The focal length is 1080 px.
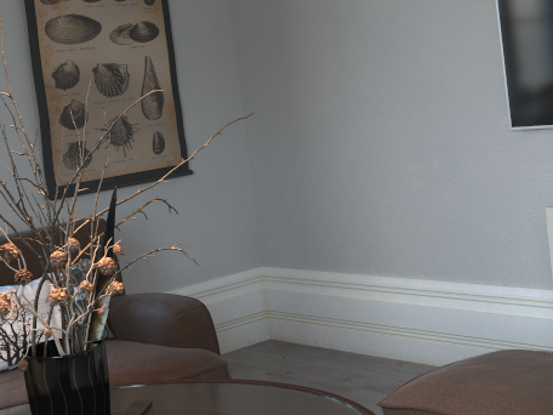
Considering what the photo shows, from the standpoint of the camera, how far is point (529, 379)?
109 inches

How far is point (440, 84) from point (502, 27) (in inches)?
15.9

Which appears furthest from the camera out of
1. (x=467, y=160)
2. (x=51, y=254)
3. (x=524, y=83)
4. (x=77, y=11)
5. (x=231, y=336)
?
(x=231, y=336)

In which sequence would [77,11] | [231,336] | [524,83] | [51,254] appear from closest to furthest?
[51,254]
[524,83]
[77,11]
[231,336]

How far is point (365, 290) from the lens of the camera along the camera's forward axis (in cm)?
486

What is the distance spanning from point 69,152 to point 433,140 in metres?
1.55

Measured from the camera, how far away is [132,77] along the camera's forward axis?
4.82 metres

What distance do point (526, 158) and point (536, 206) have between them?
19cm

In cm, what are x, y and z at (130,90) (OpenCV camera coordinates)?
(-66, -53, 482)

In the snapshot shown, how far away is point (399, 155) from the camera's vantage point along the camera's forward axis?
15.1ft

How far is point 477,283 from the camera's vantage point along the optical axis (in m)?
4.41

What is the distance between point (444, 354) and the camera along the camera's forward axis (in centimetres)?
455

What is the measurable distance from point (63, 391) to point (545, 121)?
238 cm

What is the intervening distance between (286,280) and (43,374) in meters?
3.07

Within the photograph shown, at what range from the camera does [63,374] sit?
2202 millimetres

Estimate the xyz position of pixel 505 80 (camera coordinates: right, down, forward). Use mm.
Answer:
(854, -477, 4088)

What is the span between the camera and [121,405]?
2762mm

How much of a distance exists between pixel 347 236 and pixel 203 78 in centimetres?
103

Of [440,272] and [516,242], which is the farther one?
[440,272]

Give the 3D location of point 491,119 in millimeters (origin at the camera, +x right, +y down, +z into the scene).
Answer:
(827, -342, 4211)

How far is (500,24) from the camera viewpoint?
4.06 meters

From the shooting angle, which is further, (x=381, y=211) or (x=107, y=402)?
(x=381, y=211)
